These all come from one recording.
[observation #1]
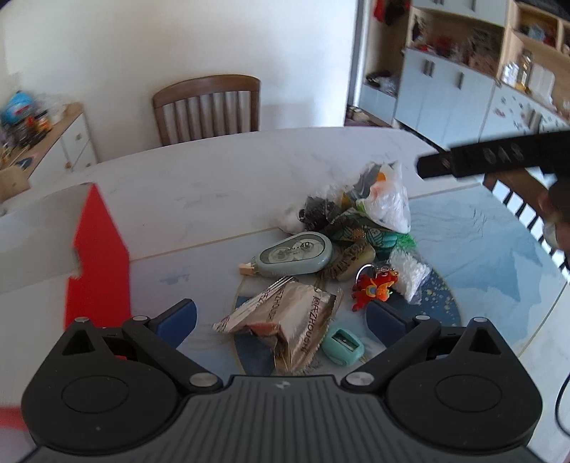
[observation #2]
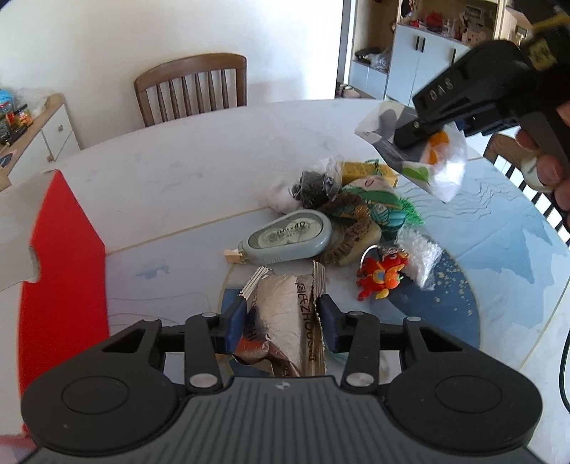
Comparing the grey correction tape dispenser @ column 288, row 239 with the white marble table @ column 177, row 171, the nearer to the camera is the grey correction tape dispenser.
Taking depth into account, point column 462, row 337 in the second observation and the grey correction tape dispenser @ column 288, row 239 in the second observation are 7.4 inches apart.
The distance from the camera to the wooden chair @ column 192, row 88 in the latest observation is 36.8 inches.
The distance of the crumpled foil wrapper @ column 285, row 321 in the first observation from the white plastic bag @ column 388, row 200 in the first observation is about 5.9 inches.
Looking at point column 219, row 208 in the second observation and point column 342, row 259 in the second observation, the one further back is point column 219, row 208 in the second observation.
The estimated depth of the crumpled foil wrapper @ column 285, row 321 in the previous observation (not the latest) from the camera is 7.6 inches.
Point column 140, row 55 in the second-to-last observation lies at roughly 30.9 inches from the camera.
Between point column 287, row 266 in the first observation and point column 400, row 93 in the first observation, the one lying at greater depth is point column 400, row 93 in the first observation.
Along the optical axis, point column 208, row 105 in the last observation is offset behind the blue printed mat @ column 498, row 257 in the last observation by 30.1 inches.
